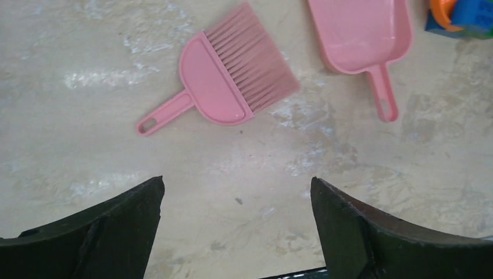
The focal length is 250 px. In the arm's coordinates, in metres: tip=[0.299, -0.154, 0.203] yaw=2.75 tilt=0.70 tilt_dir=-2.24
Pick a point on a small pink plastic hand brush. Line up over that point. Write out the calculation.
Small pink plastic hand brush: at (218, 87)
Spot straight below the gripper: (209, 135)
Offset right in the image ~ 0.009 m
Offset up in the image ~ 0.062 m
Image right, in the arm's axes = (cos(yaw), sin(yaw)) = (cos(2.75), sin(2.75)) = (-0.924, 0.382)
Image up, in the arm's axes = (-sin(yaw), cos(yaw)) = (-0.382, -0.924)
Move = offset right * image right + offset up * image up = 0.009 * (-0.924, 0.382) + 0.062 * (-0.382, -0.924) = (-0.032, -0.054) m
New position = tip + move = (0.299, -0.154) + (-0.032, -0.054) = (0.267, -0.208) m
Length of the move = sqrt((-0.032)**2 + (-0.054)**2) = 0.063 m
Lined up to begin with (within 0.02 m)? 0.063 >= 0.02, so no
